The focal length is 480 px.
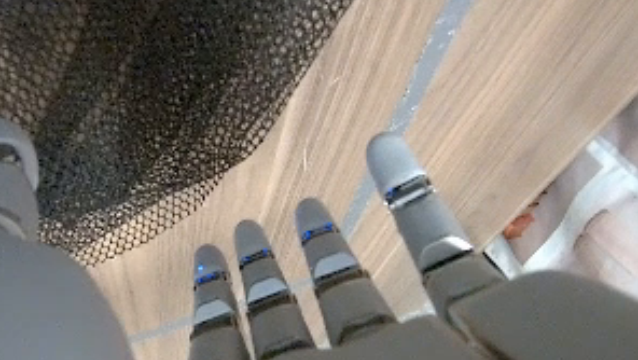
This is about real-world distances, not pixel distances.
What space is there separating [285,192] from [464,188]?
8.16 inches

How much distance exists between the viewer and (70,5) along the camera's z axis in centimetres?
16.3

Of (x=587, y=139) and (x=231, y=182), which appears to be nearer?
(x=231, y=182)

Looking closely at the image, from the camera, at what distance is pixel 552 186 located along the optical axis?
0.606 m

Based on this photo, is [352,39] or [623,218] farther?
[623,218]

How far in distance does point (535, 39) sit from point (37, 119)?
11.94 inches

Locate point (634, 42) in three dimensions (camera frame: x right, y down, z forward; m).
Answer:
(0.209, -0.085, 0.424)

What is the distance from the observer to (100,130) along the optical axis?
0.198 metres

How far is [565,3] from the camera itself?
1.126ft

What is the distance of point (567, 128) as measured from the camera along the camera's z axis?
49.2 centimetres

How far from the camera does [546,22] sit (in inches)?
13.66

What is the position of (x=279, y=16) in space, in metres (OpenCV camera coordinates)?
(-0.016, -0.055, 0.185)

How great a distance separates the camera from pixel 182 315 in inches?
16.17

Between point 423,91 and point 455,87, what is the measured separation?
0.087ft

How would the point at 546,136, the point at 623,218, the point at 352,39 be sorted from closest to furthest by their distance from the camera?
1. the point at 352,39
2. the point at 546,136
3. the point at 623,218

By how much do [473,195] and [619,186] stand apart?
137mm

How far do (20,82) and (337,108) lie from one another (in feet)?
0.598

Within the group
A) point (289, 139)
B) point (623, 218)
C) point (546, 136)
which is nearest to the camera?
point (289, 139)

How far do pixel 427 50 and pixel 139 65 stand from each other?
17.7 cm

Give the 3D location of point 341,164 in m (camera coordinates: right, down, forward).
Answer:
(0.012, -0.009, 0.353)

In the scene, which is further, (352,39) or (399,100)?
(399,100)

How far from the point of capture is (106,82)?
0.616 ft

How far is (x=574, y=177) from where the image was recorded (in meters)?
0.582
